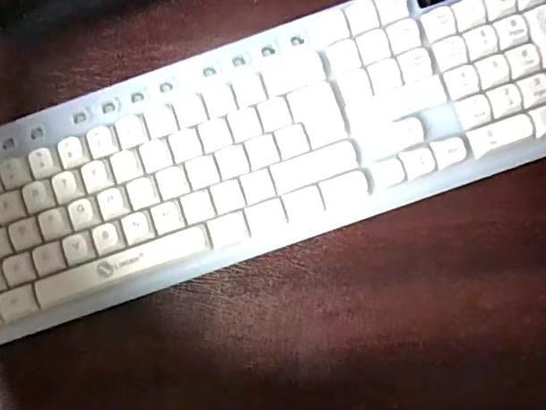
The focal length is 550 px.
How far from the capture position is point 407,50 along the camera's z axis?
1.124 ft

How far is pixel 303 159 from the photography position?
33.3 centimetres

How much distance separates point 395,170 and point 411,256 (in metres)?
0.053

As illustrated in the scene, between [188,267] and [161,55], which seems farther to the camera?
[161,55]

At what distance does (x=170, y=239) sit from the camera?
32.1 centimetres

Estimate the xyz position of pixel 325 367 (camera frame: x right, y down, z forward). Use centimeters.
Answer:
(3.1, 9.8, 33.6)

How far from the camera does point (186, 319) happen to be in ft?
1.101

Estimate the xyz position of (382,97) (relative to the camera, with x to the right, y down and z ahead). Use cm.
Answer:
(6.5, -6.4, 33.9)

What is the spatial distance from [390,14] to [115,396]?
28.7 cm

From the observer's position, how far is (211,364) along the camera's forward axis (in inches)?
13.19

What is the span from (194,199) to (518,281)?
197 mm

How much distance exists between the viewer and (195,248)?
1.058ft

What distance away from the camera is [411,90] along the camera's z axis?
34.0 centimetres

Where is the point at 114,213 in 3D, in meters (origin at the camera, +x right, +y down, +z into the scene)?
(-0.094, 0.005, 0.321)

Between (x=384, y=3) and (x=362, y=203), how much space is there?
12.2 centimetres

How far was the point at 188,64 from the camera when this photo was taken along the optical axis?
34.5 cm

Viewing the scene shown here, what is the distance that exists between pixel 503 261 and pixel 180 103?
215 millimetres

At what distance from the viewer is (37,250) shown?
1.039ft

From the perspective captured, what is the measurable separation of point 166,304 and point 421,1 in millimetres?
241
